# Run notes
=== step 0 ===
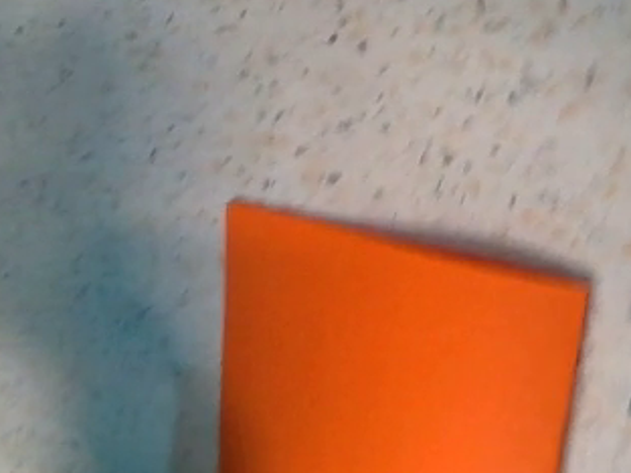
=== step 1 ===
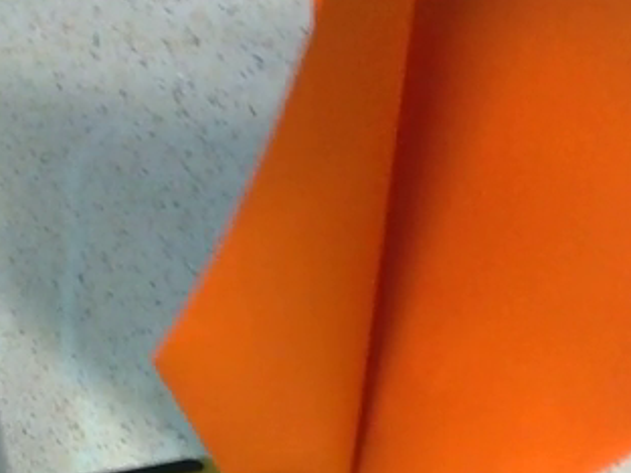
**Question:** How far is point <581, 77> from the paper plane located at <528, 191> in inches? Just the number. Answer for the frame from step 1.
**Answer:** 1.1

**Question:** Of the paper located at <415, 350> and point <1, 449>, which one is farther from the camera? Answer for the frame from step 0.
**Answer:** point <1, 449>

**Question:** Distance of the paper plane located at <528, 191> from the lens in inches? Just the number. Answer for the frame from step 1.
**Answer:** 7.0

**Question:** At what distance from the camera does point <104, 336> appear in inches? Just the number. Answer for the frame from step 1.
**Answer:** 13.5

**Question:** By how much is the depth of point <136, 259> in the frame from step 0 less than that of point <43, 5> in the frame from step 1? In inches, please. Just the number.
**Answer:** 4.5

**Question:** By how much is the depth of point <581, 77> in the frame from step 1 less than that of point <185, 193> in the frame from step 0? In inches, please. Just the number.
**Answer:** 2.1

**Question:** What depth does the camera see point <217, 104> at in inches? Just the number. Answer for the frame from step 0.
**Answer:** 8.2

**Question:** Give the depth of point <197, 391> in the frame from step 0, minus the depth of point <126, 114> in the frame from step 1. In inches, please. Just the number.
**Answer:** -3.1

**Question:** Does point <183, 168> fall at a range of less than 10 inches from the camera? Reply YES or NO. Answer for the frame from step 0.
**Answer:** YES.

